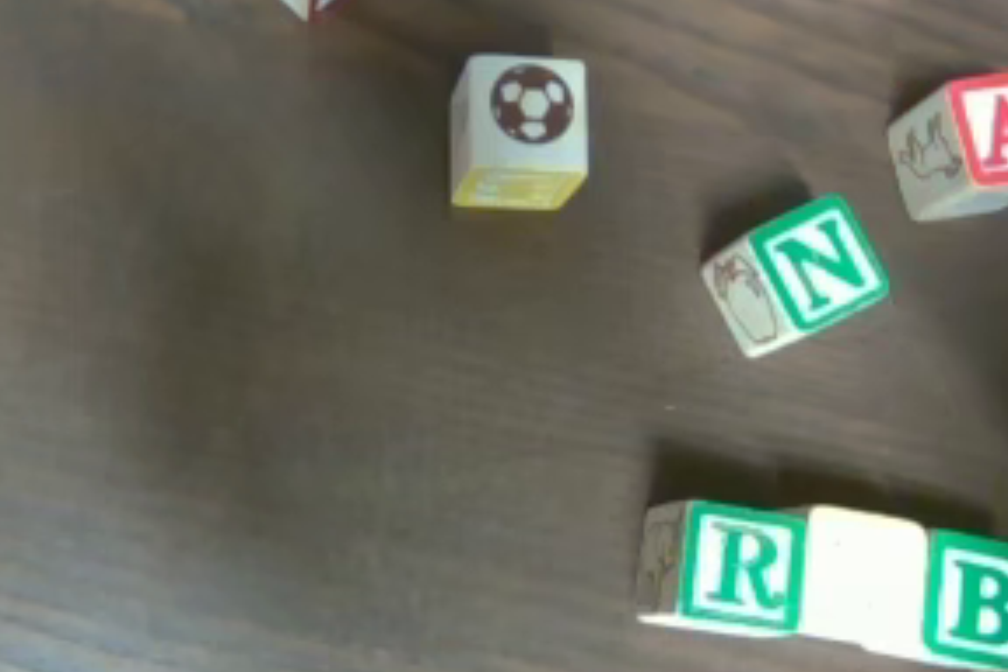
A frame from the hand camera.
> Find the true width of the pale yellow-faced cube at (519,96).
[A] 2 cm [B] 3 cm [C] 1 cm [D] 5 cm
B
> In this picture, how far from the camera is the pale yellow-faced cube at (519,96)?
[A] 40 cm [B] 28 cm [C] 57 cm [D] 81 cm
B
